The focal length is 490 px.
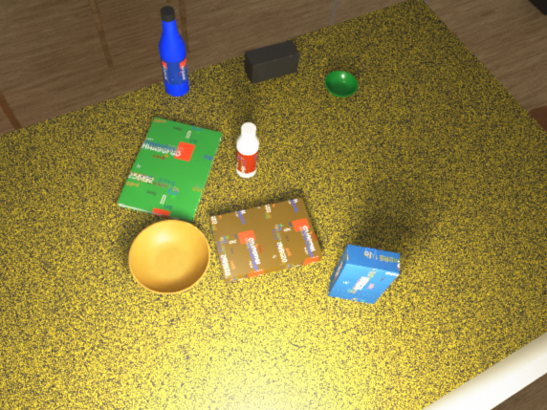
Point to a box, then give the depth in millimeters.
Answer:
(363, 273), 879 millimeters

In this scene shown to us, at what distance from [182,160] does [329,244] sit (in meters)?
0.382

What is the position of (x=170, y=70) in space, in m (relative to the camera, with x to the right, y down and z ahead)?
(-0.239, -0.313, 1.147)

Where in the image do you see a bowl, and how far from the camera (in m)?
(169, 257), 1.014 m

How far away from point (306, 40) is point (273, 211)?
1.829ft

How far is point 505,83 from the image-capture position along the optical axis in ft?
8.460

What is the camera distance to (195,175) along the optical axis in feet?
3.626

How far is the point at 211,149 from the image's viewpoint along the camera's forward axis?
1142 mm

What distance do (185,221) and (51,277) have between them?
0.945ft

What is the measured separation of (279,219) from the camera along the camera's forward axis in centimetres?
105.1

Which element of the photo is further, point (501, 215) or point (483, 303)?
point (501, 215)

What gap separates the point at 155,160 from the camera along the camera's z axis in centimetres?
111.6

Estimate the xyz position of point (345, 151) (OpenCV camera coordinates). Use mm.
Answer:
(173, -128, 1186)

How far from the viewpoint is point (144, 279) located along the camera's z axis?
0.968m

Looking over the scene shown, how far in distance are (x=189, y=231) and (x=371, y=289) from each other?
0.383 m

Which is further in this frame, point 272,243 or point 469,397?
point 272,243

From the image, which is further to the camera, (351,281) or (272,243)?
(272,243)

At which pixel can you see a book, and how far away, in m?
(264, 240), 1.024 m

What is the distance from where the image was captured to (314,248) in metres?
1.024

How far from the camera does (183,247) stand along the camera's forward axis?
102.7 cm
